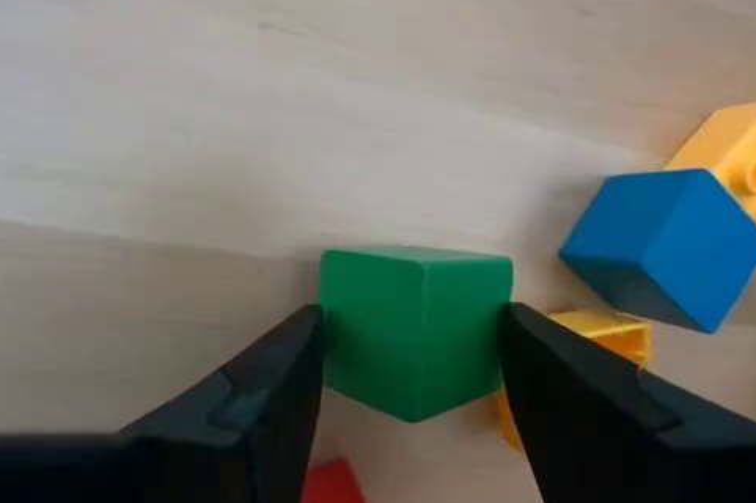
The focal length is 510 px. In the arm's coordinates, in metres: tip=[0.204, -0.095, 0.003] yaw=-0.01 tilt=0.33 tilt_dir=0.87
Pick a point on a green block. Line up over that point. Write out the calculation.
Green block: at (415, 324)
Where the gripper would land: (422, 329)
Offset right in the picture ≈ -0.007 m
Offset up in the picture ≈ 0.005 m
Picture right, in the arm's axes = (cos(yaw), sin(yaw)) = (cos(-0.01), sin(-0.01)) = (1.000, -0.010)
Picture up, in the arm's axes = (-sin(yaw), cos(yaw)) = (0.010, 1.000)
Move = offset right * picture right + offset up * picture up = -0.007 * (1.000, -0.010) + 0.005 * (0.010, 1.000) = (-0.007, 0.005) m
New position = tip + move = (0.204, -0.095) + (-0.007, 0.005) = (0.197, -0.090) m
Distance to move = sqrt((-0.007)^2 + 0.005^2) = 0.009 m
Lined up to begin with (within 0.02 m)? 0.009 < 0.02, so yes
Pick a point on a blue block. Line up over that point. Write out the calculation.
Blue block: at (662, 245)
Where the gripper would land: (422, 329)
Offset right in the picture ≈ 0.056 m
Offset up in the picture ≈ 0.017 m
Picture right, in the arm's axes = (cos(yaw), sin(yaw)) = (cos(-0.01), sin(-0.01)) = (1.000, -0.010)
Picture up, in the arm's axes = (-sin(yaw), cos(yaw)) = (0.010, 1.000)
Move = offset right * picture right + offset up * picture up = 0.056 * (1.000, -0.010) + 0.017 * (0.010, 1.000) = (0.056, 0.016) m
New position = tip + move = (0.204, -0.095) + (0.056, 0.016) = (0.260, -0.079) m
Distance to move = sqrt(0.056^2 + 0.016^2) = 0.058 m
Lined up to begin with (within 0.02 m)? 0.058 >= 0.02, so no
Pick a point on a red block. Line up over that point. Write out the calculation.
Red block: at (332, 499)
Where the gripper would land: (422, 329)
Offset right in the picture ≈ -0.019 m
Offset up in the picture ≈ -0.041 m
Picture right, in the arm's axes = (cos(yaw), sin(yaw)) = (cos(-0.01), sin(-0.01)) = (1.000, -0.010)
Picture up, in the arm's axes = (-sin(yaw), cos(yaw)) = (0.010, 1.000)
Move = offset right * picture right + offset up * picture up = -0.019 * (1.000, -0.010) + (-0.041) * (0.010, 1.000) = (-0.019, -0.041) m
New position = tip + move = (0.204, -0.095) + (-0.019, -0.041) = (0.185, -0.136) m
Distance to move = sqrt((-0.019)^2 + (-0.041)^2) = 0.045 m
Lined up to begin with (within 0.02 m)? 0.045 >= 0.02, so no
